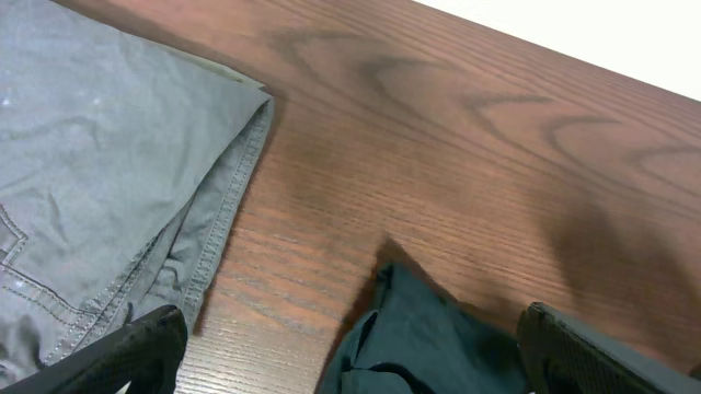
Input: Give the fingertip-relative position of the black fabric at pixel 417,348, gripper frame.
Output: right by 55 mm, down by 174 mm, forward by 142 mm
